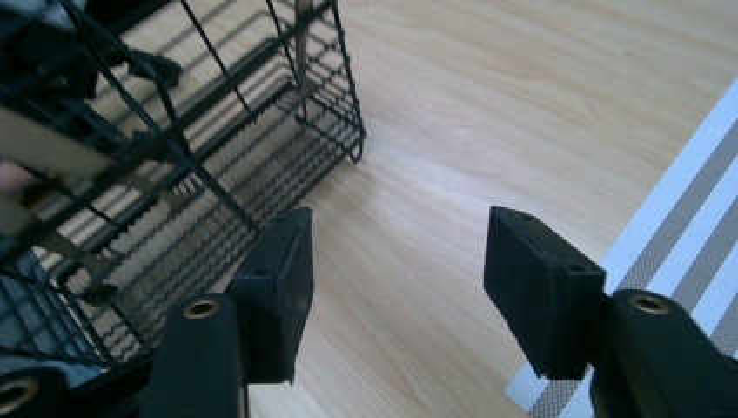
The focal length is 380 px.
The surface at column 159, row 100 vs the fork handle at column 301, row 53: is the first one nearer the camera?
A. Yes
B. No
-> B.
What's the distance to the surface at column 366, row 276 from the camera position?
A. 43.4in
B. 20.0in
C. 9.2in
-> C.
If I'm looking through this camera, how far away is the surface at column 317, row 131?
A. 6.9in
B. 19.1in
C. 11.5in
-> C.
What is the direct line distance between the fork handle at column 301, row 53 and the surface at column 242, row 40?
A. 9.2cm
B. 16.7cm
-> B.
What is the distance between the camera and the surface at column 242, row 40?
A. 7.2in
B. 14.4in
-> B.
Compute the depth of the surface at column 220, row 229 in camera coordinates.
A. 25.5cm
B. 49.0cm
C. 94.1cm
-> A.
